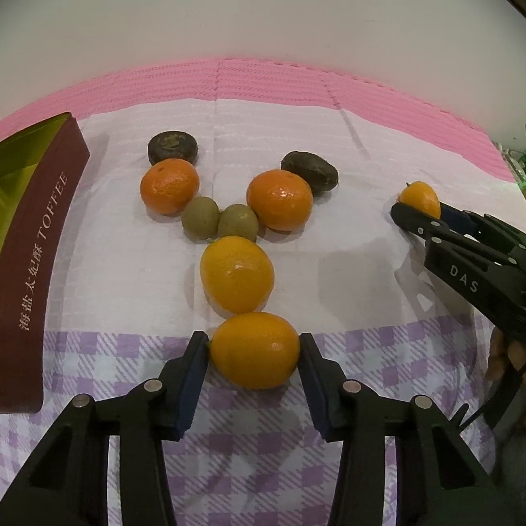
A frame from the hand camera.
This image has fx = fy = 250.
Assuming the dark fruit @ (x=321, y=176) and the orange @ (x=253, y=347) were identical in real size, which would cover fewer pixels, the dark fruit @ (x=321, y=176) or the orange @ (x=253, y=347)?
The dark fruit
For a time-of-flight sensor at the lens, would the dark fruit @ (x=321, y=176) or the orange @ (x=253, y=347) return its echo later? Answer the dark fruit @ (x=321, y=176) or the orange @ (x=253, y=347).
The dark fruit
